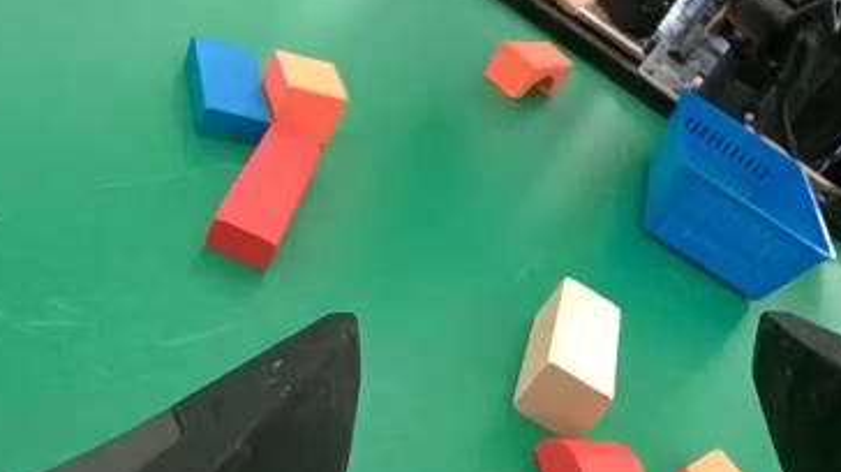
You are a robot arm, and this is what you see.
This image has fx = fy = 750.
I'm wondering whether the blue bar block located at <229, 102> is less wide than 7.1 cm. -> yes
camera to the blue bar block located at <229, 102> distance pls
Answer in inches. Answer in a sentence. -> In this image, the depth of the blue bar block located at <229, 102> is roughly 13.0 in.
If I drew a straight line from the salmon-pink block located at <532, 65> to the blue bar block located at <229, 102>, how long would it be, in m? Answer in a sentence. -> From the salmon-pink block located at <532, 65> to the blue bar block located at <229, 102> it is 0.253 m.
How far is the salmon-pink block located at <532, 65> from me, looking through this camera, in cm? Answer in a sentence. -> In camera coordinates, the salmon-pink block located at <532, 65> has a depth of 52.9 cm.
